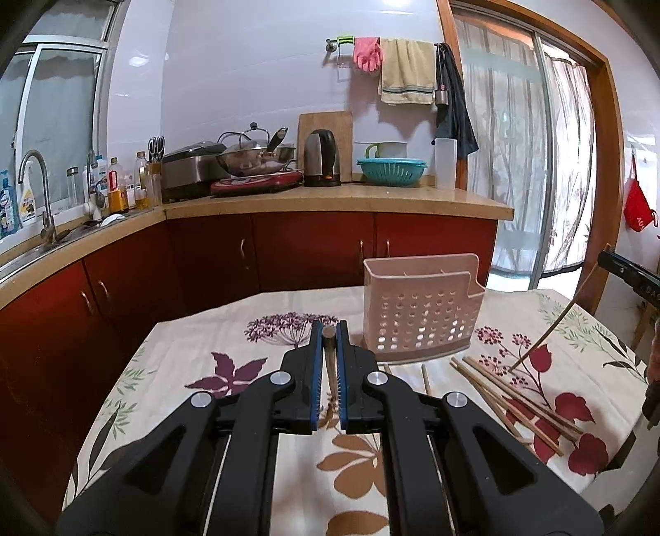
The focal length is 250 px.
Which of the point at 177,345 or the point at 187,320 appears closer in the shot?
the point at 177,345

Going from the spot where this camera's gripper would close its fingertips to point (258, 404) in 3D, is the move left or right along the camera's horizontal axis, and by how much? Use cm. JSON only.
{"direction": "left", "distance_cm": 2.0}

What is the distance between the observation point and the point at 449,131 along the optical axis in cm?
90.4

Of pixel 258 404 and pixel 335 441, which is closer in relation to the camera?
pixel 258 404

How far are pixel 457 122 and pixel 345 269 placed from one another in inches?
33.03

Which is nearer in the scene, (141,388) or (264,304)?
(141,388)

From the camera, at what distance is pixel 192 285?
855 millimetres

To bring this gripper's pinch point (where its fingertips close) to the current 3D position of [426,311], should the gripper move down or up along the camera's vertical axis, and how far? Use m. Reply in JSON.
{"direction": "down", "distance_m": 0.026}

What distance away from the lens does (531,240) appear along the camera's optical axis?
1265 millimetres

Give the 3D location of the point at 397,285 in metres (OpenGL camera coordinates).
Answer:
(0.081, -0.024, -0.299)

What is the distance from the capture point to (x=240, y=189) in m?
0.798

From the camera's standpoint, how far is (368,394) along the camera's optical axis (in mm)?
71

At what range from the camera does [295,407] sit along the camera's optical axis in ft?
0.216

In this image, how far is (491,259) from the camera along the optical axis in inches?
25.99

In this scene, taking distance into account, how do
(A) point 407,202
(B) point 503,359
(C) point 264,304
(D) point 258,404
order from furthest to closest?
(A) point 407,202, (C) point 264,304, (B) point 503,359, (D) point 258,404

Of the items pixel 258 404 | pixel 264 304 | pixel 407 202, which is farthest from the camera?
pixel 407 202

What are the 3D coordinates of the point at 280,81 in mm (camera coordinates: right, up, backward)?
(-250, 928, -1018)

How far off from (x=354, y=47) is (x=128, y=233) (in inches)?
45.55

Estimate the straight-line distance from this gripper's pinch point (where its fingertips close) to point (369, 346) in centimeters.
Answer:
23.5

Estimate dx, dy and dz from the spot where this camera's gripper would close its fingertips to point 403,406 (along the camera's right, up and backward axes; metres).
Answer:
(0.021, -0.004, 0.070)

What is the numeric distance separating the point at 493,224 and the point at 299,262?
1.926ft

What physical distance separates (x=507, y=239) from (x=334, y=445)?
5.216ft

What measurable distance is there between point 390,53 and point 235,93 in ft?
2.668

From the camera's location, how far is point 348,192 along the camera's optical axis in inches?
29.90

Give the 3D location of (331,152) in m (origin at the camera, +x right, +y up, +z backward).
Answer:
(0.007, 0.423, -0.881)

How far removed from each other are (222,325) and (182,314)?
0.567m

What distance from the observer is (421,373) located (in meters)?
0.326
